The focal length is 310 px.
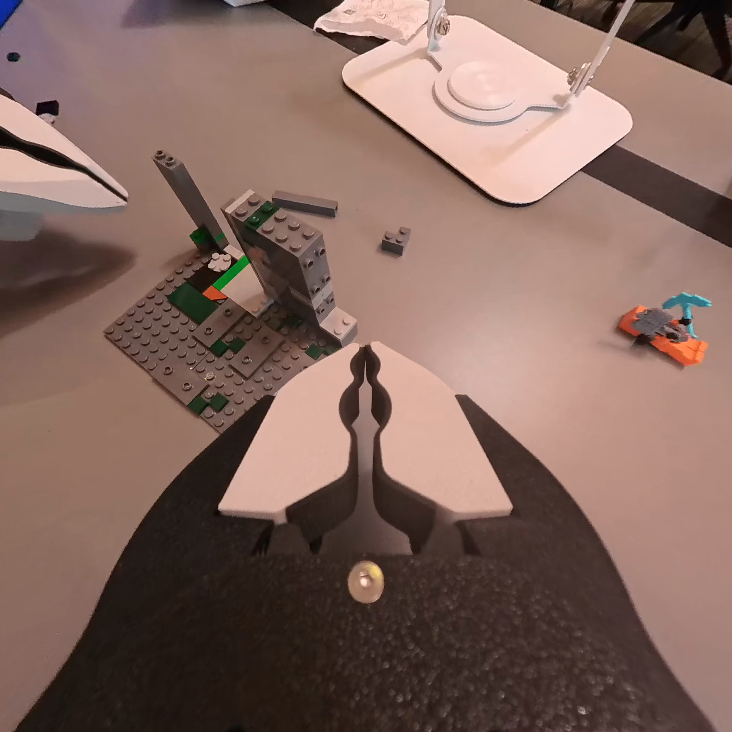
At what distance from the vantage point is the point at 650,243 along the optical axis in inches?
8.76

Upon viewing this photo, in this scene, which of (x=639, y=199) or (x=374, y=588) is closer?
(x=374, y=588)

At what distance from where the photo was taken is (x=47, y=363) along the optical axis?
0.619 feet

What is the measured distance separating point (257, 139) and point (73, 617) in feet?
1.092

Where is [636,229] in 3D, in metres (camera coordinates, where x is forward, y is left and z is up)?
(0.227, -0.200, 0.101)

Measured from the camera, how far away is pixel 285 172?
0.246 meters

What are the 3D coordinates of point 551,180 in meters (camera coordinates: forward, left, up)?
(0.238, -0.144, 0.144)

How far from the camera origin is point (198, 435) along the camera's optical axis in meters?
0.174

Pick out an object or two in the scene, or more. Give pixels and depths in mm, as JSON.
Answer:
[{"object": "long grey bar", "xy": [305, 203], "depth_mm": 226}, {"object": "tall grey wall", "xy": [285, 261], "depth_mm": 138}, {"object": "thin dark pillar", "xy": [186, 198], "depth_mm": 176}, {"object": "grey lego baseplate", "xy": [166, 344], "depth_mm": 190}, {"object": "small dark corner brick", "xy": [396, 240], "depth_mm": 210}]

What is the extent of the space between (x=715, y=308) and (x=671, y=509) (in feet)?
0.461

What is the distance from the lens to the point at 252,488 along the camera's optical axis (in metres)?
0.068

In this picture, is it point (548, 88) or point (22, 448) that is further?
point (548, 88)

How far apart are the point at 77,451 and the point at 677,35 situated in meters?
2.748

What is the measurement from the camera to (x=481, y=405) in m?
0.181

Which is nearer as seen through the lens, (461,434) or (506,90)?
(461,434)

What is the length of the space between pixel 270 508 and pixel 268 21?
473mm

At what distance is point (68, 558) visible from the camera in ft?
0.502

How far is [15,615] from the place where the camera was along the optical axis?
0.475 ft
